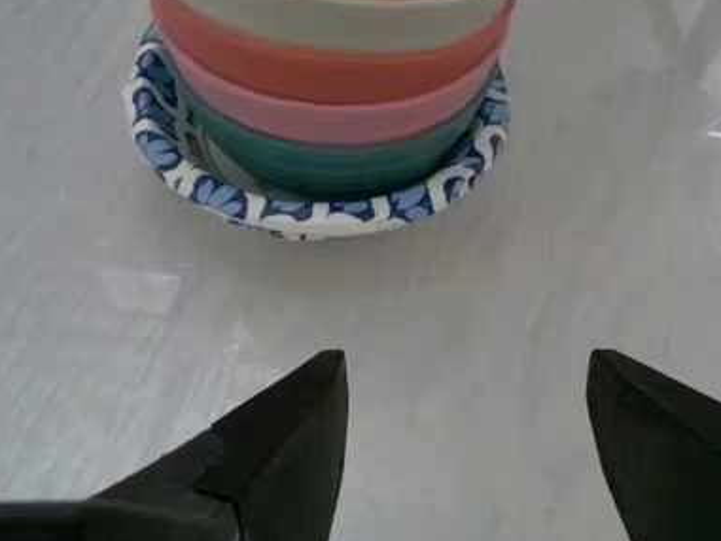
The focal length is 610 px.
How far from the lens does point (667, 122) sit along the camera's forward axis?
1.198 feet

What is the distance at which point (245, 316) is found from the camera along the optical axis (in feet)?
0.924

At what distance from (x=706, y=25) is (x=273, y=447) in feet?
1.579

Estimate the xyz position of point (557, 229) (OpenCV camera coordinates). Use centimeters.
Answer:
(10.4, -2.1, 31.6)

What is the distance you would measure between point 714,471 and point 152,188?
30.3 centimetres

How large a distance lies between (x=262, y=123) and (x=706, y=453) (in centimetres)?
21.1

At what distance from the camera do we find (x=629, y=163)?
1.129 ft

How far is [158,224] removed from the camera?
12.17 inches

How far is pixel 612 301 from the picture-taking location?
29.1cm

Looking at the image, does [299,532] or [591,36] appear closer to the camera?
[299,532]

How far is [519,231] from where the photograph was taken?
0.314 m

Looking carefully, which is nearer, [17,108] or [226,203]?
[226,203]

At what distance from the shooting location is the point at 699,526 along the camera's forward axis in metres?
0.068

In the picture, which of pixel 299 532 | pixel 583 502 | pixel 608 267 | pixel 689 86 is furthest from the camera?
pixel 689 86

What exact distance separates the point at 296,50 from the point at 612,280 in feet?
0.617

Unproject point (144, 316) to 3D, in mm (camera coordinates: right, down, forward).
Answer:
(-95, 21, 280)

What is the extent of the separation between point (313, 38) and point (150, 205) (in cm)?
14.5

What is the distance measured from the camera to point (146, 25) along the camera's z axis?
39.2cm

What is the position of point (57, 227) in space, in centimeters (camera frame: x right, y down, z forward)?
(-14.5, -2.0, 30.6)

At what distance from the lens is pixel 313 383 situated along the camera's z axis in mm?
92

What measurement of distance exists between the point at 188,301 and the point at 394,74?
5.48 inches

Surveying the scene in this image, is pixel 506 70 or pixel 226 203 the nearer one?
pixel 226 203

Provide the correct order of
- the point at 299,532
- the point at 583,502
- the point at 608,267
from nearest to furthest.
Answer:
the point at 299,532 → the point at 583,502 → the point at 608,267
